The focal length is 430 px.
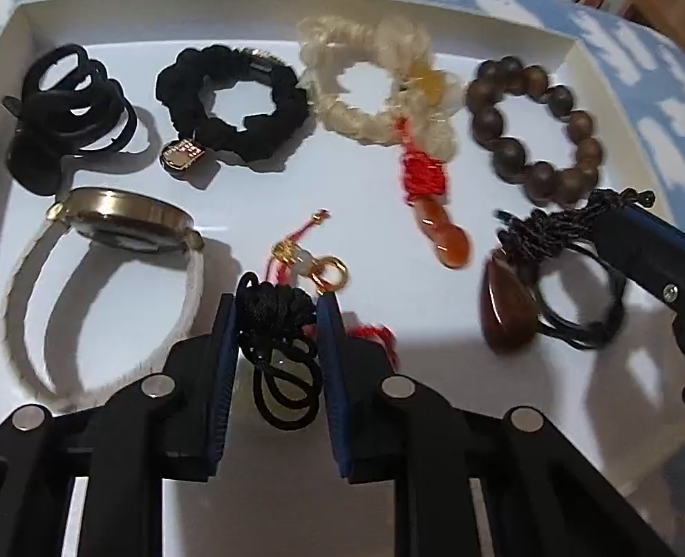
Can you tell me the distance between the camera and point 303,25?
0.167 meters

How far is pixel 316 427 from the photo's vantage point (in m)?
0.141

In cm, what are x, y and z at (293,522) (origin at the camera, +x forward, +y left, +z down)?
(12.8, 1.3, 8.4)

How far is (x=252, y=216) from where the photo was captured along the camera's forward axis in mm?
159

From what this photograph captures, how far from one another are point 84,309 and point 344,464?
10.9cm

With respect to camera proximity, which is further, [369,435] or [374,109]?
[374,109]

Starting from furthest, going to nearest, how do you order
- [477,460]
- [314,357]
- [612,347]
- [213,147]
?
[612,347] → [213,147] → [314,357] → [477,460]

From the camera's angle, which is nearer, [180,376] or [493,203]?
[180,376]

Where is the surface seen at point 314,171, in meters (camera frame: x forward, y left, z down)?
(0.171, 0.011, -0.044)

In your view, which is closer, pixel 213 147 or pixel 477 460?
pixel 477 460

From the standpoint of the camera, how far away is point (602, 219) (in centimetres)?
12.5

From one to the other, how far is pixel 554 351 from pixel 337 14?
189 mm

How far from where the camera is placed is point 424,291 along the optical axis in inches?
6.56

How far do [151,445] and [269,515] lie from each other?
0.260 feet

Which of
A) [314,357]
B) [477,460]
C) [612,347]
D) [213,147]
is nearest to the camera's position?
[477,460]

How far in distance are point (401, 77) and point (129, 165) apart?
12.2cm

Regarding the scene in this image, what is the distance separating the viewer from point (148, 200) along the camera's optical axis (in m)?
0.110

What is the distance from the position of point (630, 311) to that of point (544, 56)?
0.526 ft

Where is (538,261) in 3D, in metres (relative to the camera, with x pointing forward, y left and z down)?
(0.169, -0.084, -0.004)

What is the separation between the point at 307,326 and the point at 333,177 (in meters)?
0.073

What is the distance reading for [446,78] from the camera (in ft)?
0.604

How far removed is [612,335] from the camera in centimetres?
17.9

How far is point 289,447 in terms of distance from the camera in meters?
0.137
